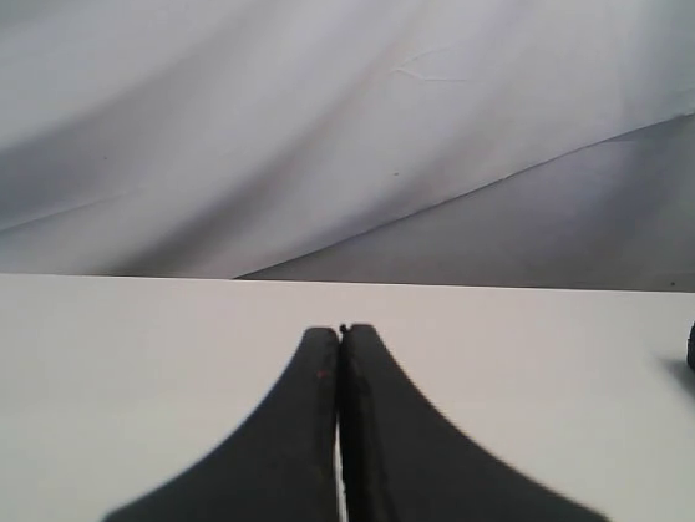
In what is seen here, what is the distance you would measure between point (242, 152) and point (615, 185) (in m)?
0.591

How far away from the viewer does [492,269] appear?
1.028 m

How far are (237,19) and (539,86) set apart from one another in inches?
17.62

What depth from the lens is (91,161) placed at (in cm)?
85.3

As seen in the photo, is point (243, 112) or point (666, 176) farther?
point (666, 176)

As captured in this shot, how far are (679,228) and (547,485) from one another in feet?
2.465

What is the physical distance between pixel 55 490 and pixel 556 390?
0.394 metres

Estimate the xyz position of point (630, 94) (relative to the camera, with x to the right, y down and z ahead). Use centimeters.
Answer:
(42.4, -25.1, 92.6)

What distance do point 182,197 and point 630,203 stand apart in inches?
27.86

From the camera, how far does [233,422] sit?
478 millimetres

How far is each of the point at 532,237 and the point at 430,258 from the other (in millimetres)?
171

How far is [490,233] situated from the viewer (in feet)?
3.271

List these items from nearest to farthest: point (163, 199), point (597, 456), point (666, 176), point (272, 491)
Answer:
point (272, 491)
point (597, 456)
point (163, 199)
point (666, 176)

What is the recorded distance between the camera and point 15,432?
17.84 inches

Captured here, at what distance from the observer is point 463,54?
86.9 centimetres

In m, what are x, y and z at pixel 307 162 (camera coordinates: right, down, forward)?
(-0.060, -0.145, 0.893)

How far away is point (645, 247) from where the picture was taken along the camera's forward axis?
104.0 cm

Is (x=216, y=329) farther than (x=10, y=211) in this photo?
No

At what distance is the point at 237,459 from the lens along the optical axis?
0.071 meters

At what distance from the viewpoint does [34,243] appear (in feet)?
2.934

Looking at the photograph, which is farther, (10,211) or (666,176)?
(666,176)

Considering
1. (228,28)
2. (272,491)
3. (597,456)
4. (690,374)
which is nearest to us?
(272,491)

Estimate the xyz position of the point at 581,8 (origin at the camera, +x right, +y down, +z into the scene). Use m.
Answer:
(0.331, -0.359, 0.868)
